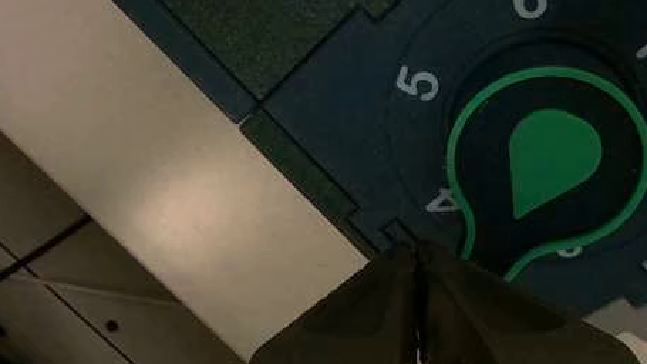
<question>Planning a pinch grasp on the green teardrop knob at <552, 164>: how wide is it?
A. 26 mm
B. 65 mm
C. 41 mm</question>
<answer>C</answer>
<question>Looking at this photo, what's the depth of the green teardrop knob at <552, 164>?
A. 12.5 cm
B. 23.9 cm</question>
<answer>A</answer>
